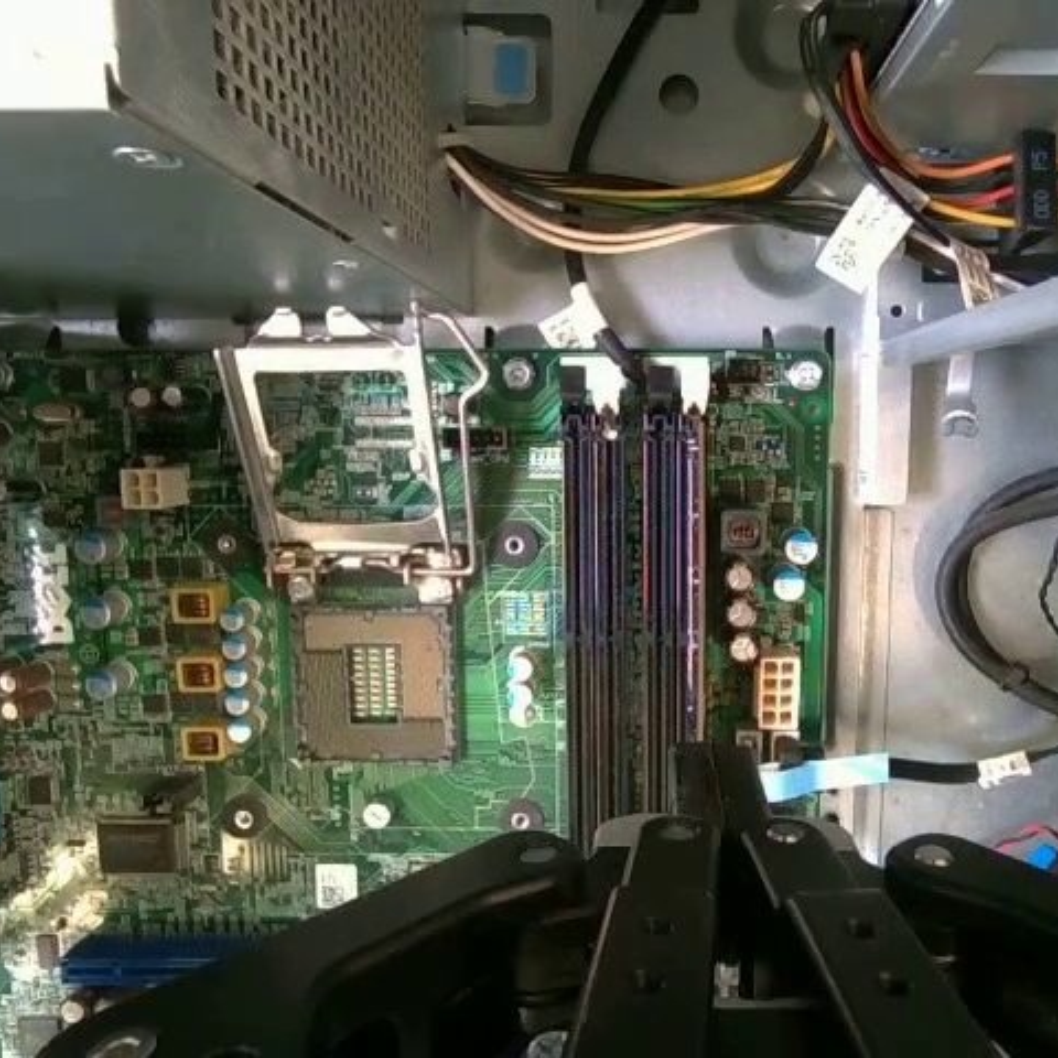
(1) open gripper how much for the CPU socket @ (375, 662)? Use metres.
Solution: It measures about 0.041 metres.
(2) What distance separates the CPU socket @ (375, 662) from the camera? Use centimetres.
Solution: Close to 22.8 centimetres.
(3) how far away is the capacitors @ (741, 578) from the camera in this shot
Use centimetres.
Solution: 21.4 centimetres or so.
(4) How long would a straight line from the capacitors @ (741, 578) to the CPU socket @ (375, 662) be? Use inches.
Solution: ~3.9 inches
